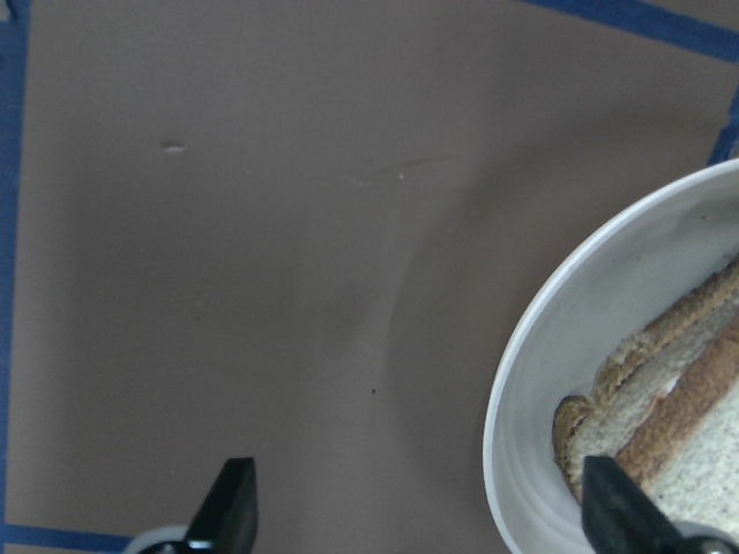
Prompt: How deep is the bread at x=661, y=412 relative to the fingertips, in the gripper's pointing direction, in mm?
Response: 24

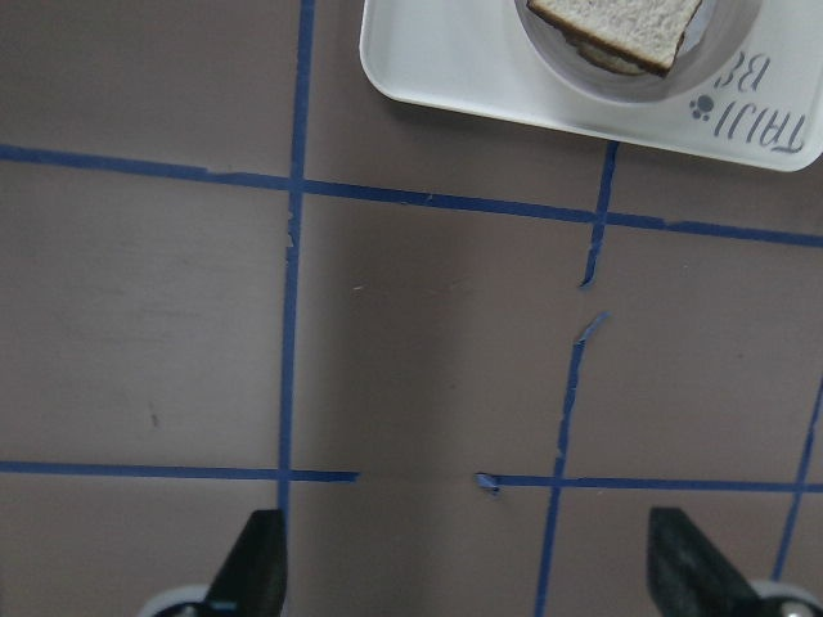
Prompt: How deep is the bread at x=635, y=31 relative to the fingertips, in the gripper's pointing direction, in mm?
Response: 251

